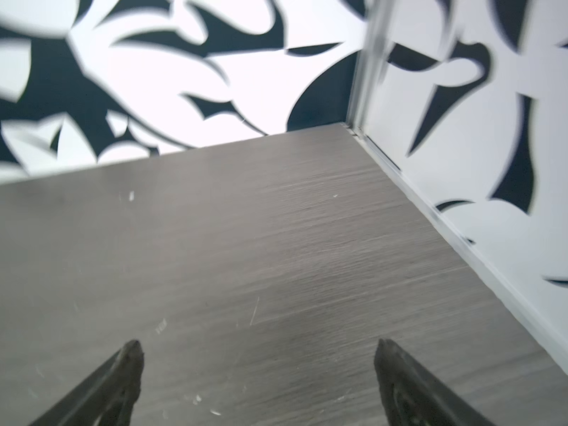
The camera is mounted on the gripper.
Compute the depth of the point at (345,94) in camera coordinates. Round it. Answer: Roughly 50 cm.
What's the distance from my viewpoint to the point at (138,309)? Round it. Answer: Roughly 23 cm.
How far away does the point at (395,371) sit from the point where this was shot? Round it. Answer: Roughly 8 cm.
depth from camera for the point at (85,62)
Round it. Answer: Roughly 36 cm.
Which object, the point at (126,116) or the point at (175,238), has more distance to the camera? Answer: The point at (126,116).
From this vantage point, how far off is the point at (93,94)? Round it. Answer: Roughly 39 cm.
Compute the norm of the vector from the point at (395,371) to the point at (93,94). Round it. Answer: Roughly 53 cm.
